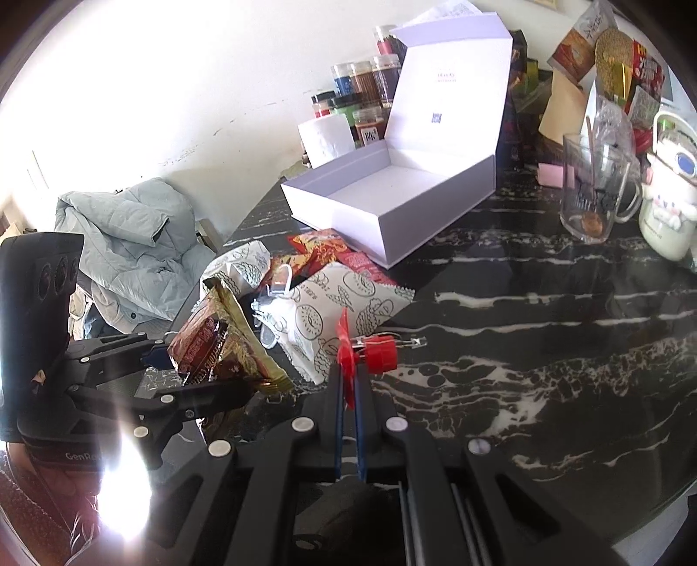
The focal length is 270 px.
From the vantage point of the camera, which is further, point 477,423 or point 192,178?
point 192,178

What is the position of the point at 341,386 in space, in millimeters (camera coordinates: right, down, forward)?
(-2, 35, 106)

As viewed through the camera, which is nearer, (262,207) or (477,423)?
(477,423)

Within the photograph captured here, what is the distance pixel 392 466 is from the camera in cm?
6.5

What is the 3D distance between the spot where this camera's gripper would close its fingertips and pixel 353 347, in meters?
0.015

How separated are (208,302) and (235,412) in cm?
7.3

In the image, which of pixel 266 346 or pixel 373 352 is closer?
pixel 373 352

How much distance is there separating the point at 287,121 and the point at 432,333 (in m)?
0.688

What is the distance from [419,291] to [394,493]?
165 mm

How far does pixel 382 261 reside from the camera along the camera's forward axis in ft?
0.866

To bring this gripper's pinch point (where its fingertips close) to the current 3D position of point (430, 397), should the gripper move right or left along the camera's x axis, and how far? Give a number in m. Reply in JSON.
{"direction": "right", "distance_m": 0.055}

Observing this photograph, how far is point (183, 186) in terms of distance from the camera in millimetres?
781

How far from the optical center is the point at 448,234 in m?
0.278

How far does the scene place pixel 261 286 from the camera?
0.271 meters

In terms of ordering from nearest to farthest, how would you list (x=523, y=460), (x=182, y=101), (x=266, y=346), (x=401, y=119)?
(x=523, y=460) < (x=266, y=346) < (x=401, y=119) < (x=182, y=101)

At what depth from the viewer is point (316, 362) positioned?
171mm

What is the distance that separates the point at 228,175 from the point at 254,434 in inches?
32.36

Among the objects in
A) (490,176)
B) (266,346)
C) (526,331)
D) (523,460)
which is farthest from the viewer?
(490,176)

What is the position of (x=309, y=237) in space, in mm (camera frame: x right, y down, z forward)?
(-41, -71, 292)

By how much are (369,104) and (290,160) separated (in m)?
0.304

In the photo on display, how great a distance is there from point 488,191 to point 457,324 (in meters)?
0.232

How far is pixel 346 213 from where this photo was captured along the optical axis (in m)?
0.264

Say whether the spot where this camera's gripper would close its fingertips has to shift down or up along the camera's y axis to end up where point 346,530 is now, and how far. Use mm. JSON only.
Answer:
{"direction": "down", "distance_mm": 101}

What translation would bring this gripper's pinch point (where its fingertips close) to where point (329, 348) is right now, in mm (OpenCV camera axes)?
(-12, -6, 47)

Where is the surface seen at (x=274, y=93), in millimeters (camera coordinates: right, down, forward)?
(-190, -557, 538)

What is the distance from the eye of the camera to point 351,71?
1.392ft

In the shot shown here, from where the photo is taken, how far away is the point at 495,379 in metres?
0.158
